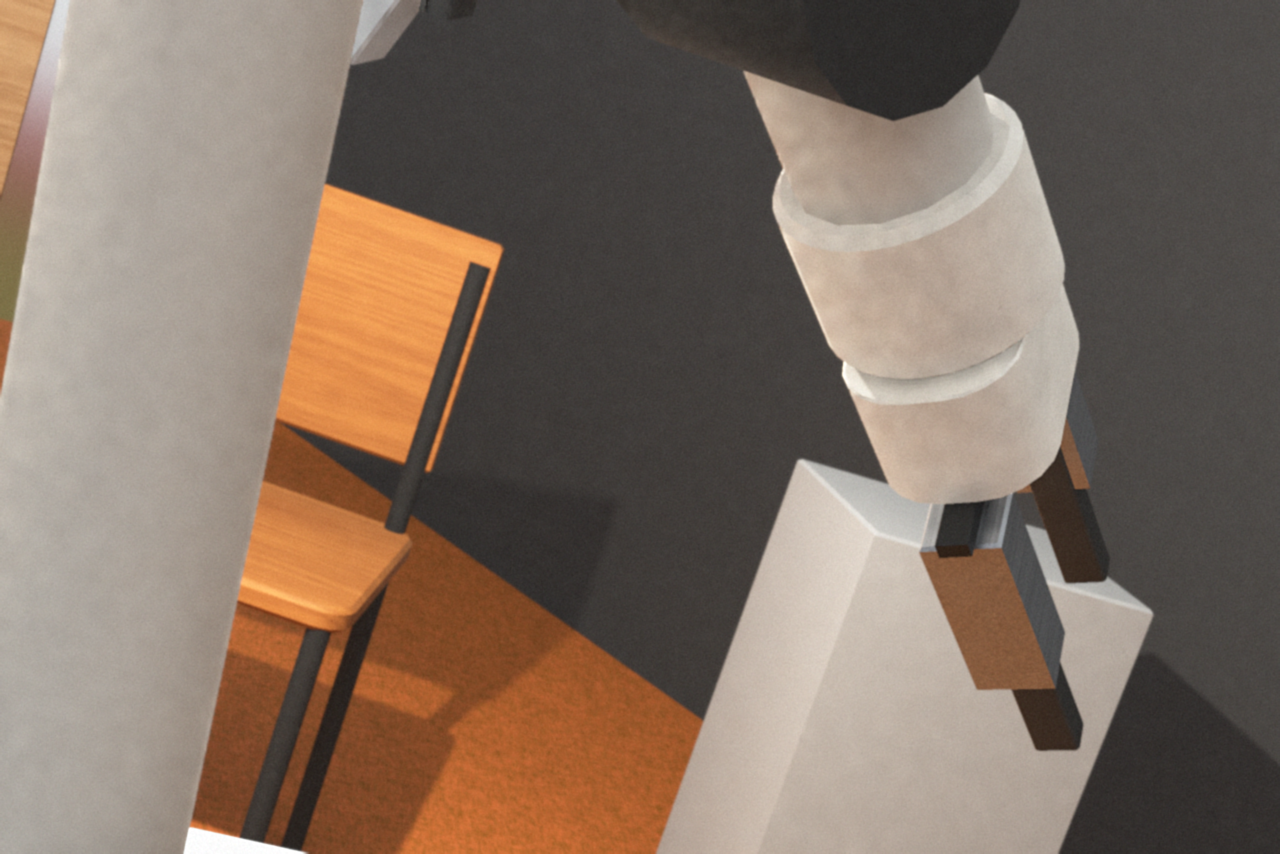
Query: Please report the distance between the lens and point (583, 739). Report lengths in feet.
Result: 11.4 feet
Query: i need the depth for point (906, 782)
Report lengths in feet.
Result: 7.8 feet
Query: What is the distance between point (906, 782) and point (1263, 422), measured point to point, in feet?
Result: 3.3 feet
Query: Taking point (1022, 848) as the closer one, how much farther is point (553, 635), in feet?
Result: 5.1 feet
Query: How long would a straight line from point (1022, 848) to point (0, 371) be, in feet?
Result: 9.5 feet
